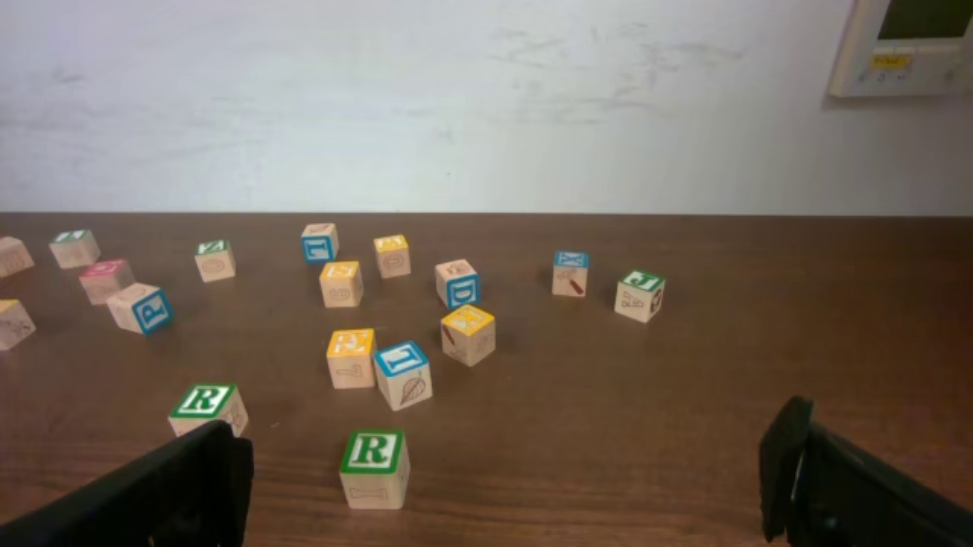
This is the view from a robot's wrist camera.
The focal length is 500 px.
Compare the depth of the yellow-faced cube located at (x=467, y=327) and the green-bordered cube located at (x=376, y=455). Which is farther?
The yellow-faced cube
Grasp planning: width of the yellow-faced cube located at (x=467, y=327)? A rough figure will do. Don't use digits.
Four centimetres
